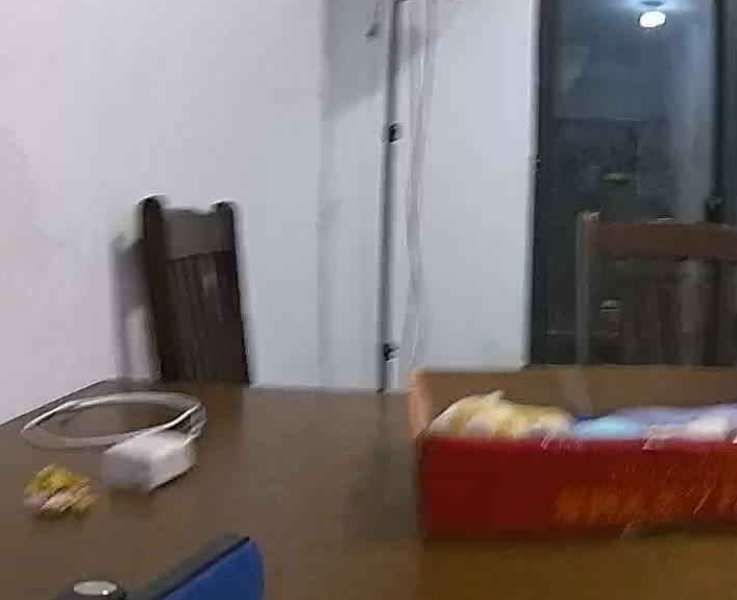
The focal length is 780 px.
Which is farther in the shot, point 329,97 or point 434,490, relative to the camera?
point 329,97

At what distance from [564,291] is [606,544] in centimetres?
188.4

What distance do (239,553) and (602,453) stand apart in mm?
379

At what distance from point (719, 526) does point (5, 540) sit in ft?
1.600

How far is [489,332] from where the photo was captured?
2.191 metres

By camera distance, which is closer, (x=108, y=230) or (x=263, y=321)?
(x=108, y=230)

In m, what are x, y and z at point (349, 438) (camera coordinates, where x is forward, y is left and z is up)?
(0.718, 0.019, -0.128)

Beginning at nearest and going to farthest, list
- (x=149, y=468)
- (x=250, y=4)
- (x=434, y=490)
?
(x=434, y=490) < (x=149, y=468) < (x=250, y=4)

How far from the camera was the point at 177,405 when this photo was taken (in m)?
0.844

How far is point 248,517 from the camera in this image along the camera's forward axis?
20.72 inches

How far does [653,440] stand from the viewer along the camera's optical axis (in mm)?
465

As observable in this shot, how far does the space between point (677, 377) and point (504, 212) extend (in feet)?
4.954

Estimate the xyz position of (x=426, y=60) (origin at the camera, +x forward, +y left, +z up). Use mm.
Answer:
(2148, -150, 684)

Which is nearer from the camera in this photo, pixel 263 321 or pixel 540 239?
pixel 263 321

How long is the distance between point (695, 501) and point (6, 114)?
0.749 m

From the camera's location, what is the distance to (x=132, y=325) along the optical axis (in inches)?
43.40

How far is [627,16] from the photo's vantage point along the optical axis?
2.187 meters

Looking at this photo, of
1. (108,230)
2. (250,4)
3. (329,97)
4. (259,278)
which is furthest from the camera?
(329,97)

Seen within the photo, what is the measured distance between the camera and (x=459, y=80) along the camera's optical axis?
2143 millimetres

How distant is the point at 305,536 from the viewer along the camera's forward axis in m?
0.490

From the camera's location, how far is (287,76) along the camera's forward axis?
183.1cm

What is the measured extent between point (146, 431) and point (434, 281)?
150.6 centimetres

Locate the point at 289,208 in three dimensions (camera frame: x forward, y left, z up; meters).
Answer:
(1.926, 0.200, 0.227)
